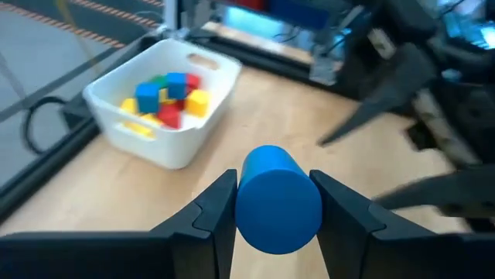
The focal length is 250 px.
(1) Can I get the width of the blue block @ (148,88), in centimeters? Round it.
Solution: 3 centimeters.
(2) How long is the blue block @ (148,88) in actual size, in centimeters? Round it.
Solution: 4 centimeters.
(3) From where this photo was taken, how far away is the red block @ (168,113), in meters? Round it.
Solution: 0.36 meters.
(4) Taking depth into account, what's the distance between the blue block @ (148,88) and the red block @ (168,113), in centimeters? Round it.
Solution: 4 centimeters.
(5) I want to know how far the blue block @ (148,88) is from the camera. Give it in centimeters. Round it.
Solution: 34 centimeters.
